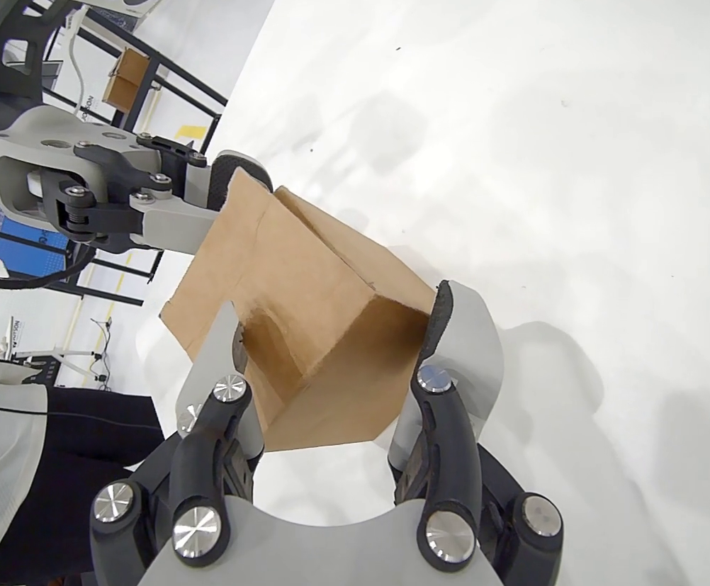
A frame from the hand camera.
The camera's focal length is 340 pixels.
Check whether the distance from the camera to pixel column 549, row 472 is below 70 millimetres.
No
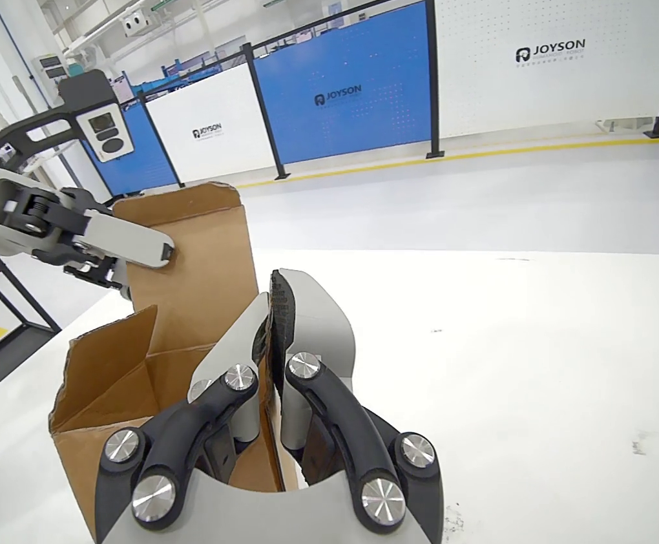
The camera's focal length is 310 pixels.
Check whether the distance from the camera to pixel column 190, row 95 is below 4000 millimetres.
Yes
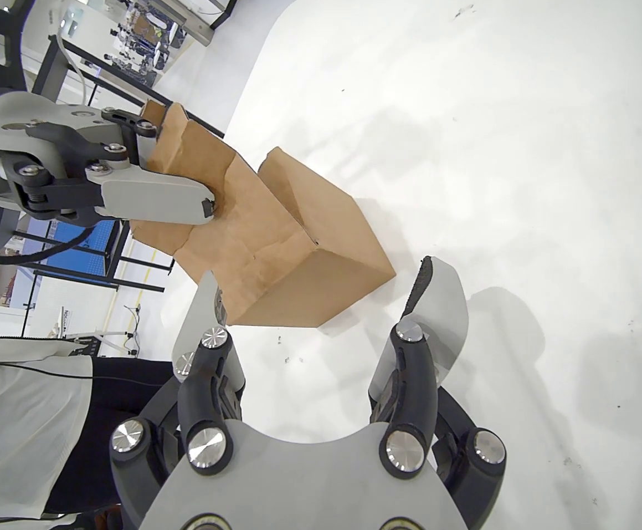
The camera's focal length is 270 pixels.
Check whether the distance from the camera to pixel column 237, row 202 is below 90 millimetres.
No
